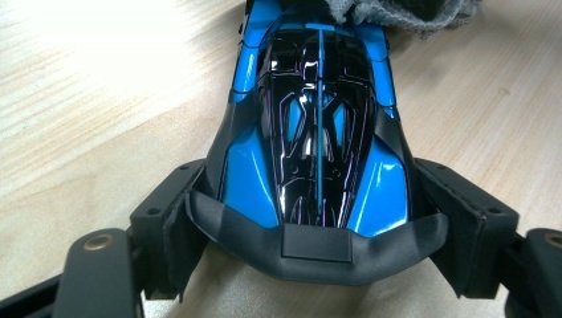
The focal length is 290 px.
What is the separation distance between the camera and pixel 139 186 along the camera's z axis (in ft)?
0.35

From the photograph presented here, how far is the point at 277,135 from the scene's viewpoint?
0.08m

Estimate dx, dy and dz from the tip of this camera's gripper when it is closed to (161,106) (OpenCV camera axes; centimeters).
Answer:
(-6.4, -3.0, 1.6)

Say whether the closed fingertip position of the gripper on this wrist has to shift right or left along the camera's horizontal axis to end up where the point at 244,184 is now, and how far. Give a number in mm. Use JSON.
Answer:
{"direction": "left", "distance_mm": 20}

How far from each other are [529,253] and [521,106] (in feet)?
0.42

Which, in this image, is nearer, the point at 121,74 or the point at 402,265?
the point at 402,265

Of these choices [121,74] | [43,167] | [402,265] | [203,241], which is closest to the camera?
[402,265]

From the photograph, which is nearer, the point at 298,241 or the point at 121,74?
the point at 298,241

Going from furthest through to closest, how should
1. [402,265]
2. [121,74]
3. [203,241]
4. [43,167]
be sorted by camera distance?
[121,74], [43,167], [203,241], [402,265]

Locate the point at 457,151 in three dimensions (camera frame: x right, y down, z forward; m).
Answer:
(0.080, -0.003, 0.127)

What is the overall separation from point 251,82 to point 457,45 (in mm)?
143

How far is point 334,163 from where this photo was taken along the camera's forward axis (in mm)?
75

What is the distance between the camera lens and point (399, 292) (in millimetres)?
96

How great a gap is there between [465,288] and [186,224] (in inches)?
2.62

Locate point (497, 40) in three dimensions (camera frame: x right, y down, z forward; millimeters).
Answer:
(133, -72, 174)

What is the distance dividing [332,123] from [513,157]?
10.4 centimetres

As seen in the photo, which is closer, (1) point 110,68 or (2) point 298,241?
(2) point 298,241

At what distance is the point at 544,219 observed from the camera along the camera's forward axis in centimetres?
11.3

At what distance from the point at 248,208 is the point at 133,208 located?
5.7 centimetres

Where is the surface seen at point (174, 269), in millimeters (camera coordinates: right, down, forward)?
(-24, 25, 65)

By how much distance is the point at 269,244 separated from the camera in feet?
0.20

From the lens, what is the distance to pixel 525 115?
142 millimetres

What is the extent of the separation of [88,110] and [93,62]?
3.1 centimetres

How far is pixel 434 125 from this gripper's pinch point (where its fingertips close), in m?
0.07

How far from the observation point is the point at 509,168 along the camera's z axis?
125 millimetres

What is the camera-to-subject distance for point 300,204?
0.07m

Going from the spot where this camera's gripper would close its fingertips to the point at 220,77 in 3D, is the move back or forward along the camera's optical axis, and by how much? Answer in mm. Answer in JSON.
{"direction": "forward", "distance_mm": 28}
